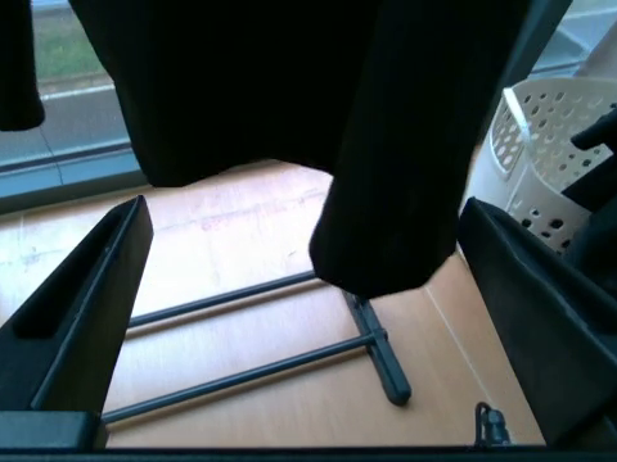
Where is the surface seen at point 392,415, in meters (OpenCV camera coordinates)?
(0.163, 0.362, 0.830)

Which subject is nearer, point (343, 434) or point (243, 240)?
point (343, 434)

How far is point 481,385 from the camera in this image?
0.882 m

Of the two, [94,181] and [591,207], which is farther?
[94,181]

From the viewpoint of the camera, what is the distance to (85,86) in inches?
36.43

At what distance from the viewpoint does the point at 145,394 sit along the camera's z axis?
789 mm

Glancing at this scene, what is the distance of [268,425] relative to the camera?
2.599 ft

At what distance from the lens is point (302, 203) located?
1095 millimetres

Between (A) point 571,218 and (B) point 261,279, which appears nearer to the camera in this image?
(A) point 571,218

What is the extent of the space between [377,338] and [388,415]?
14.9 centimetres

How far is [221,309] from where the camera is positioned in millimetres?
906

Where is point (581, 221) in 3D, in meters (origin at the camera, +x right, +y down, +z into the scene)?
(0.428, -0.015, 0.689)

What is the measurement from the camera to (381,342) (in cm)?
88.3

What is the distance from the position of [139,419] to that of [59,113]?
719 millimetres

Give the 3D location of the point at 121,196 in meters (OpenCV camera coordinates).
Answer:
(-0.484, -0.088, 1.047)

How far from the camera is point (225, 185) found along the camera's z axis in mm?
1099

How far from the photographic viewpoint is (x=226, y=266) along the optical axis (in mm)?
963

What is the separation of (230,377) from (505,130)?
701mm

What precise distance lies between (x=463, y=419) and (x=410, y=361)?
142mm

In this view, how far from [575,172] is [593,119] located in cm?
13.1

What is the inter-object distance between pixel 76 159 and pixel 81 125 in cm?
9.9
